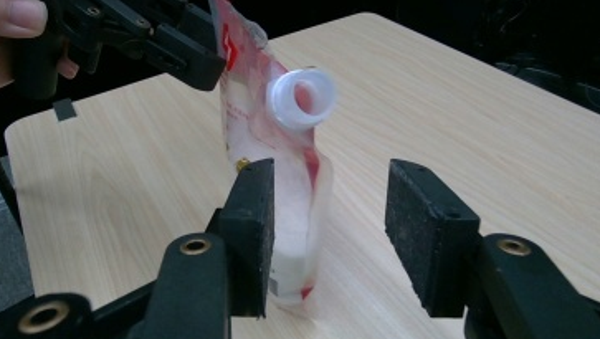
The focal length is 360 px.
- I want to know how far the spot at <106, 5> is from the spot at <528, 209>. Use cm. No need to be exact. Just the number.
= 37
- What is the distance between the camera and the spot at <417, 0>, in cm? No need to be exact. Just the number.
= 145
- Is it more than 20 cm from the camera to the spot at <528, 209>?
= Yep.
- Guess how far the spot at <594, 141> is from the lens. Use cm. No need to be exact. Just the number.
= 40
